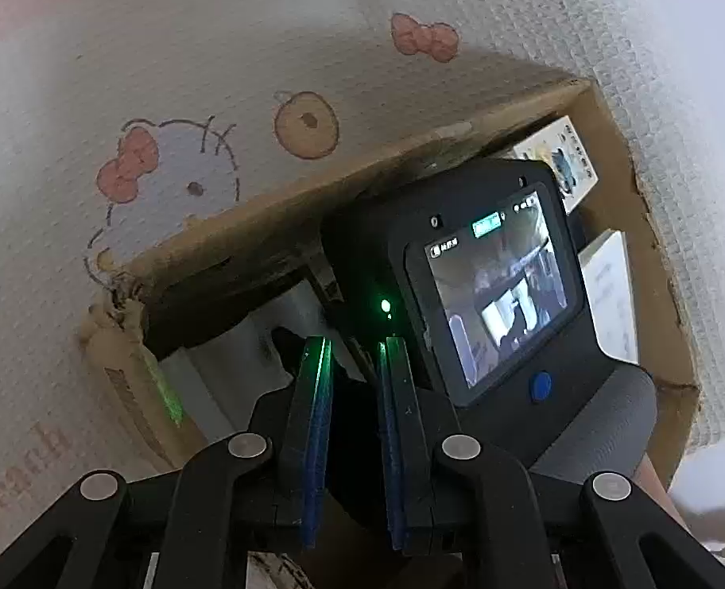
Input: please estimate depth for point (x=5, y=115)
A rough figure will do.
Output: 218 mm
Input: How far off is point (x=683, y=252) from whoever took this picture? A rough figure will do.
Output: 279 mm
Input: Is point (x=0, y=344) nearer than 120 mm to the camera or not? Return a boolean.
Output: false
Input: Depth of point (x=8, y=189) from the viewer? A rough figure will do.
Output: 219 mm
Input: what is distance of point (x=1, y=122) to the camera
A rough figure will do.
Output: 216 mm
